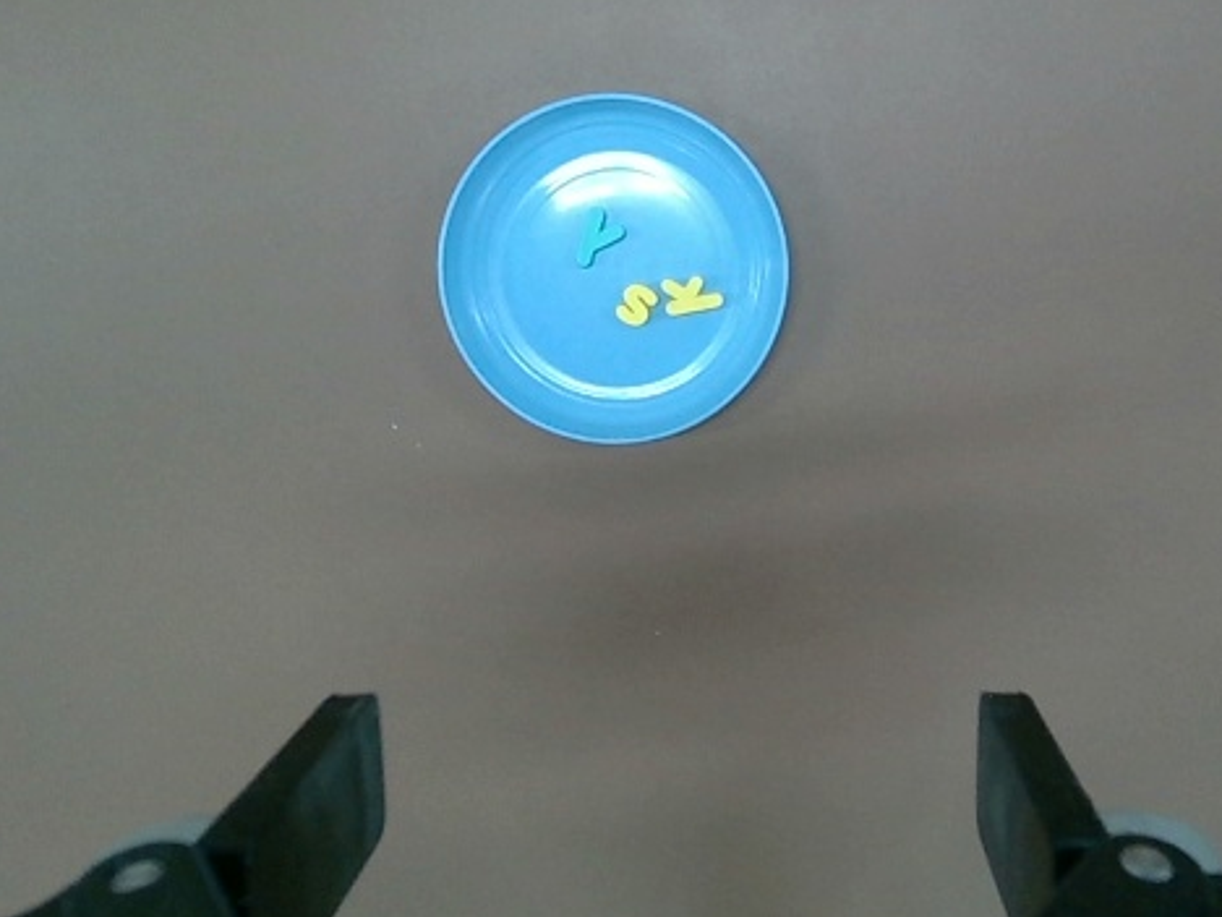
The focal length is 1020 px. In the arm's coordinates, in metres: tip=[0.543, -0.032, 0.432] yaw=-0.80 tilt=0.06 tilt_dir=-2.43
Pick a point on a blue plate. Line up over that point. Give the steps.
Blue plate: pixel (614, 267)
Where the gripper would land: (732, 330)
Error right in the picture ≈ -0.068 m
Error up in the picture ≈ 0.038 m
Picture right, in the arm's axes = (cos(yaw), sin(yaw)) = (cos(-0.80), sin(-0.80)) = (0.697, -0.717)
Picture up, in the arm's axes = (-sin(yaw), cos(yaw)) = (0.717, 0.697)
Move = error right · picture right + error up · picture up = -0.068 · (0.697, -0.717) + 0.038 · (0.717, 0.697) = (-0.020, 0.075) m
New position = tip + move = (0.543, -0.032) + (-0.020, 0.075) = (0.523, 0.043) m
Distance to move = √((-0.020)² + 0.075²) = 0.078 m
Lined up before the move (within 0.02 m)? 0.078 ≥ 0.02, so no
